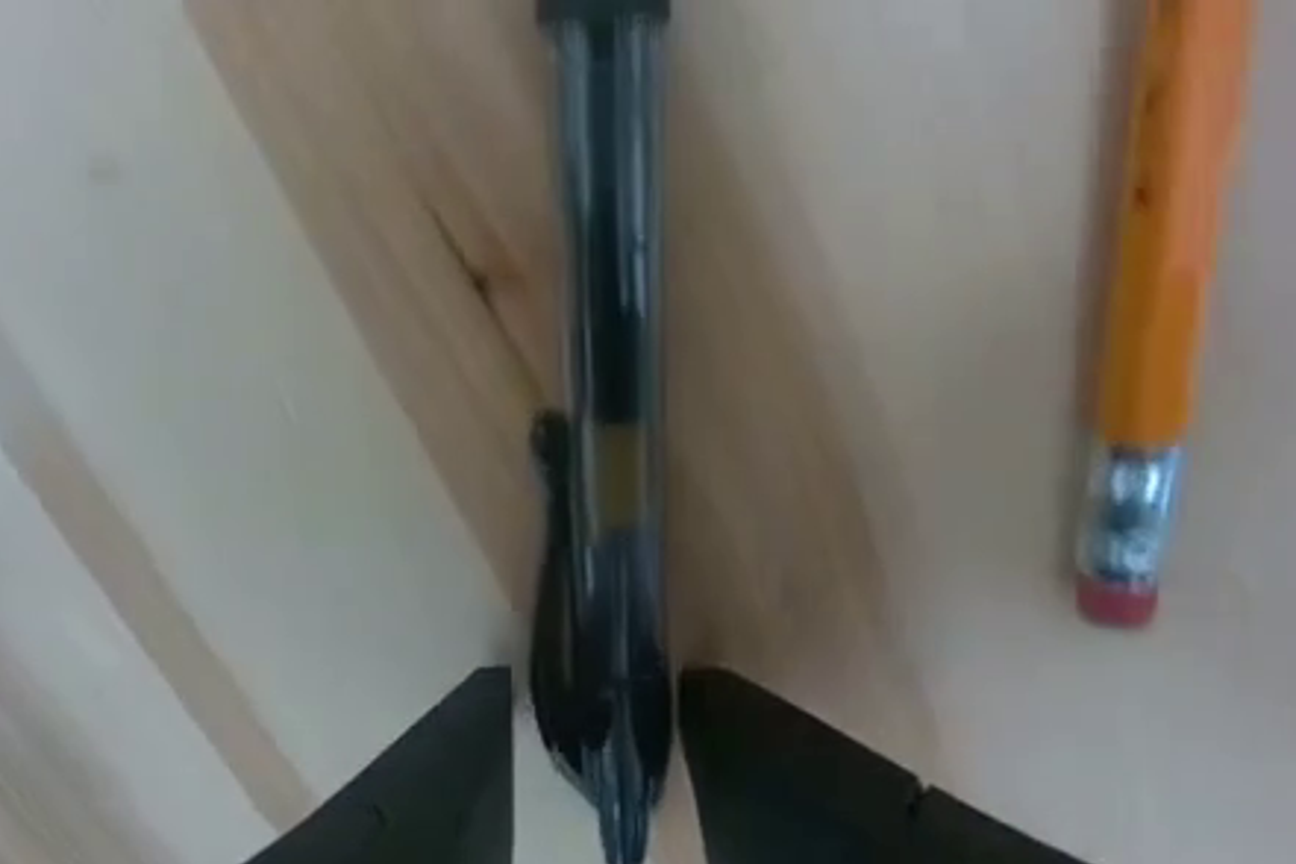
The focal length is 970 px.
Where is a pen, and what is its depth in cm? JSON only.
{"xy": [603, 442], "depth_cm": 8.6}
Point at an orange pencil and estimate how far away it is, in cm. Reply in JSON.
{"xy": [1162, 295], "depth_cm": 7.9}
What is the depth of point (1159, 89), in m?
0.074
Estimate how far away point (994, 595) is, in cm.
9.1
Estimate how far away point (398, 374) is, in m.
0.088
